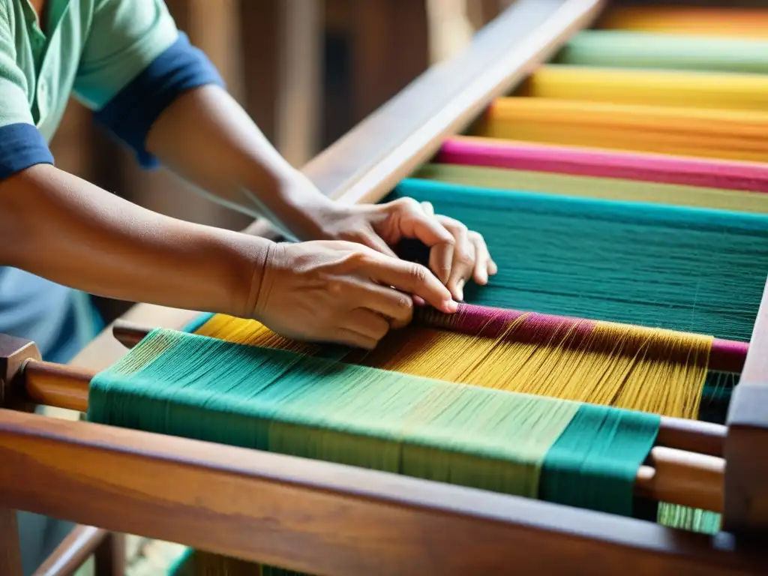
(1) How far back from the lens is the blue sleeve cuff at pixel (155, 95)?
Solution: It's roughly 1.40 m from the lens.
